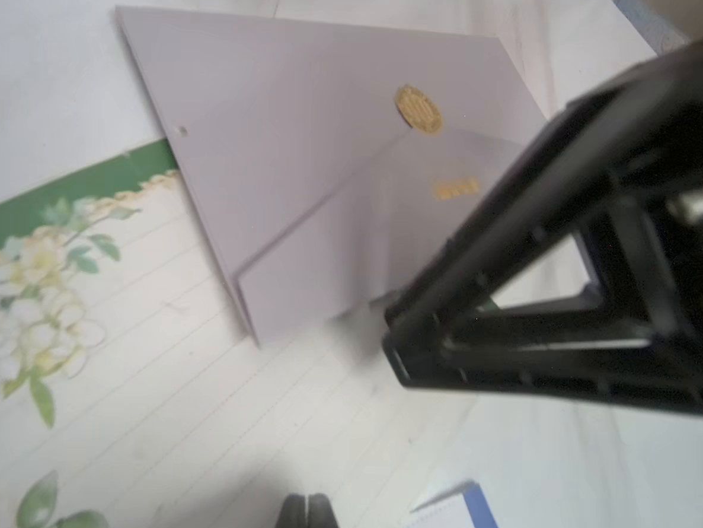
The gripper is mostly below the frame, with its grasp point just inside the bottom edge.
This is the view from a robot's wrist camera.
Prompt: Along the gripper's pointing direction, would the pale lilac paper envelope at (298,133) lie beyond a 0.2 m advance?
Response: no

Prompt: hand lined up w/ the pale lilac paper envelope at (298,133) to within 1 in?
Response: no

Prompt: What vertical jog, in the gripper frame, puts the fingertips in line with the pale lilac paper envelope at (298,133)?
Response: up by 0.072 m

